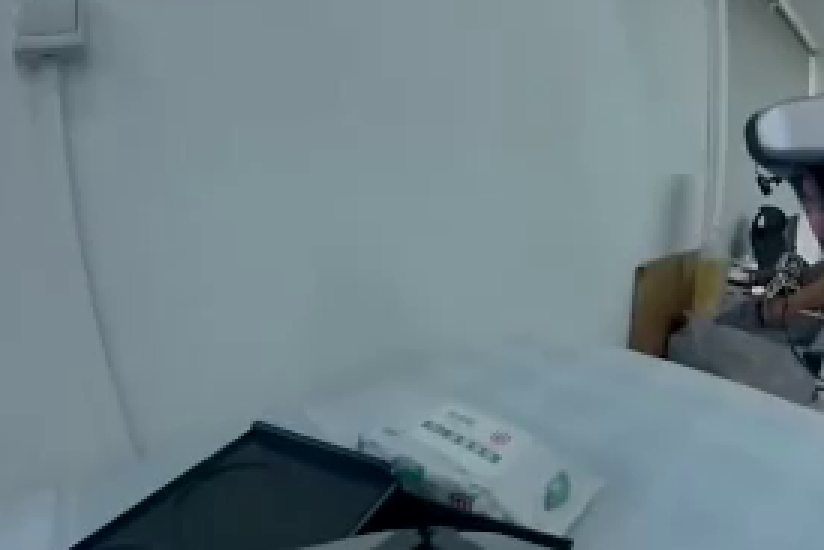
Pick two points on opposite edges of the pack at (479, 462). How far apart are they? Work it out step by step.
True size: about 19.0 cm
Edge pixels: (376, 421), (588, 506)
Size in pixels = sqrt((588 - 376)^2 + (506 - 421)^2) = 228 px
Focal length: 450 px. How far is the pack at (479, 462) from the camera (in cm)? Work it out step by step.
Distance from the camera = focal length * true size / size in pixels = 450 * 19.0 / 228 = 37.5 cm
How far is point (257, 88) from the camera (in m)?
0.571
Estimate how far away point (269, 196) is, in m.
0.620
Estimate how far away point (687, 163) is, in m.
1.389
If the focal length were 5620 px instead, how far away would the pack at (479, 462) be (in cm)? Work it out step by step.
Distance from the camera = focal length * true size / size in pixels = 5620 * 19.0 / 228 = 468.3 cm
